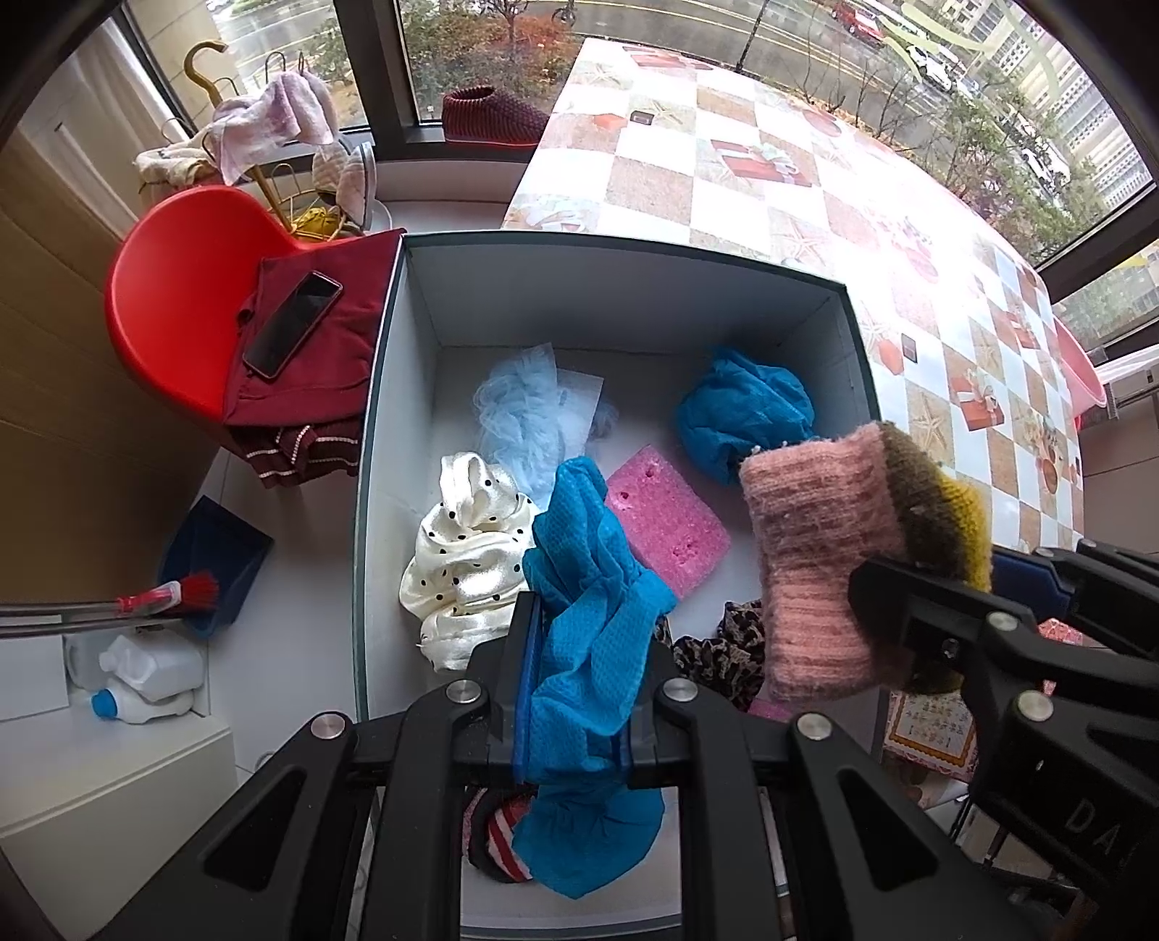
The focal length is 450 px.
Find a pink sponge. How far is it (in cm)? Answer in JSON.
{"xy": [678, 537], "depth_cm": 21.6}
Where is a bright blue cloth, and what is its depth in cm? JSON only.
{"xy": [742, 406], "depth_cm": 19.0}
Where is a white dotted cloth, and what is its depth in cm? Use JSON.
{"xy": [464, 573], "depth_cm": 14.8}
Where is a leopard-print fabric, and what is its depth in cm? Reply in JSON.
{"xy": [726, 661], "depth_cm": 17.8}
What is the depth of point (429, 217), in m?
0.872
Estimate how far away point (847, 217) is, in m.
0.296
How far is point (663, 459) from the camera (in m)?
0.224
